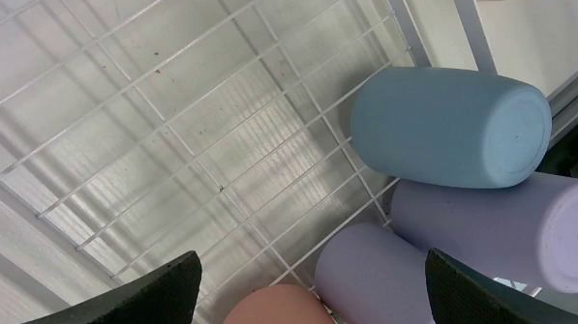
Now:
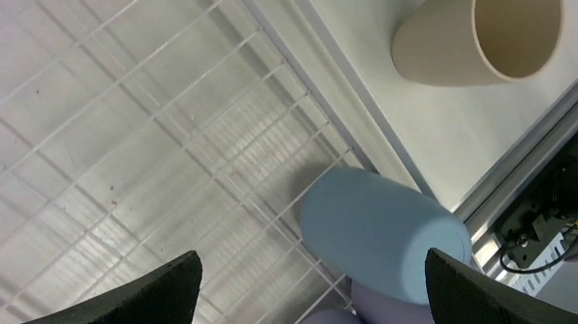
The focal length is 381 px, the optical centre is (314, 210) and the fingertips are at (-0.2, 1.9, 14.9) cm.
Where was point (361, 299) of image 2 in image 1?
[403, 213]
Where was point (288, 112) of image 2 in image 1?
[341, 1]
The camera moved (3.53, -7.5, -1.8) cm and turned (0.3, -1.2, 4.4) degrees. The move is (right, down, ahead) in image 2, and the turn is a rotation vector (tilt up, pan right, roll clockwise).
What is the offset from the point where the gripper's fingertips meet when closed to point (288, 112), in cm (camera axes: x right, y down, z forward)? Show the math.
Same point in image 1: (341, 1)
Lens distortion: small
Corrected for the turn = (341, 1) rotated by (-0.3, 1.2, -4.4) degrees = (333, 2)
Shift in y = 2 - 112 = -110 px
Pixels from centre = 2 - 210 = -208 px
Depth = (focal length * move down - pixels from centre * move ahead) / shift = (381 * (-7.5) - (-208) * (-1.8)) / (-110) = (-2857.5 - 374.4) / (-110) = -3231.9 / (-110) = 29.4 cm
Right of the camera = (x - centre x) * depth / focal length = (288 - 314) * 29.4 / 381 = -2.0 cm
Down from the camera = (y - centre y) * depth / focal length = (112 - 210) * 29.4 / 381 = -7.6 cm
From the fingertips = (right, down, depth) - fingertips = (-2.0, -7.6, 29.4) - (-0.2, 1.9, 14.9) = (-1.8, -9.5, 14.5) cm
Is that point where the fingertips would close? no
